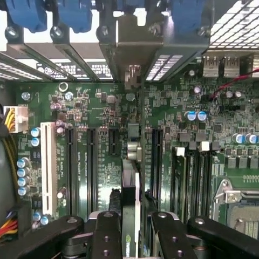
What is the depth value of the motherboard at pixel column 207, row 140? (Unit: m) 0.205 metres
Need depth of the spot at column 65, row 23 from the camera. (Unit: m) 0.083 metres
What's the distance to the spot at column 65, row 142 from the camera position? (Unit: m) 0.202 metres
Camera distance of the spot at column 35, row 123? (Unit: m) 0.201 metres
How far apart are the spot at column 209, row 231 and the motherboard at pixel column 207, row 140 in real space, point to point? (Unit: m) 0.126 metres
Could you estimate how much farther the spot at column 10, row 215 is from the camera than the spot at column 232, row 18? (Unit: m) 0.072 metres
